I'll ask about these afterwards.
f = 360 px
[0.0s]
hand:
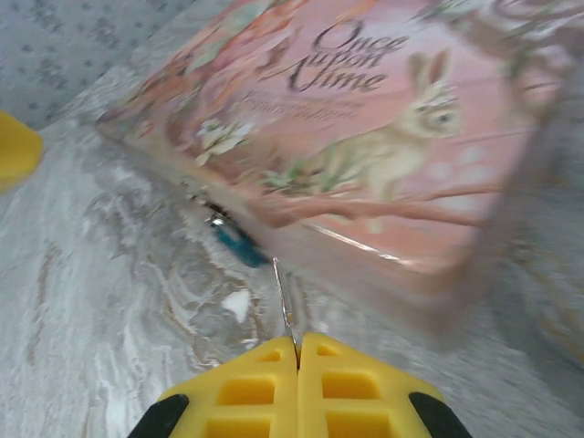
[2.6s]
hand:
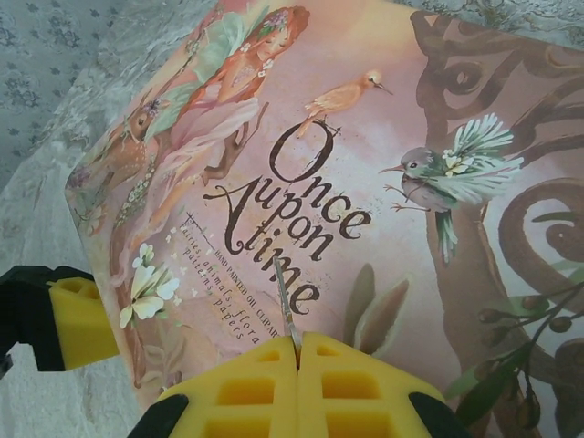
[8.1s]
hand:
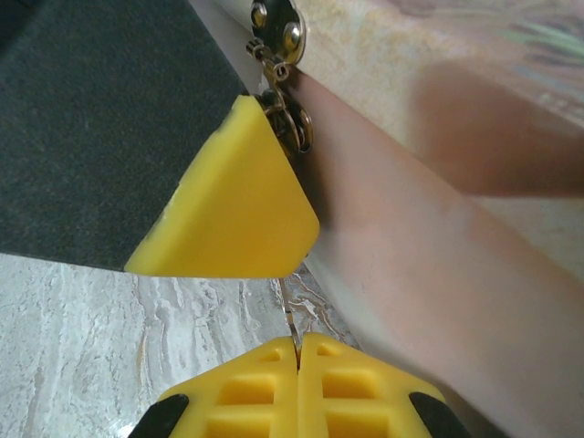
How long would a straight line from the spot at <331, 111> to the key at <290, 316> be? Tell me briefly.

About 11 cm, straight-line.

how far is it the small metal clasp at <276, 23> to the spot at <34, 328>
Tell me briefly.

Approximately 22 cm.

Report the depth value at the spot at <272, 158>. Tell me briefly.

Close to 6 cm.

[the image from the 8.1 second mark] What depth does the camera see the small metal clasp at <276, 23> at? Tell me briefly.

Close to 7 cm.

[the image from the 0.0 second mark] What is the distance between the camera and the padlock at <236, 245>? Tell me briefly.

It's roughly 20 cm from the lens.

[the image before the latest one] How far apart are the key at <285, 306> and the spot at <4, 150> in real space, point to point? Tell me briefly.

Close to 64 cm.

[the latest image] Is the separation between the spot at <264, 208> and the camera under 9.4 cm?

yes

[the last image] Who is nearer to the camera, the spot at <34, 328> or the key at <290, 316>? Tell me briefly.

Pretty sure it's the key at <290, 316>.

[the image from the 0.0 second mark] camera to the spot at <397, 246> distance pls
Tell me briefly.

10 cm, roughly.

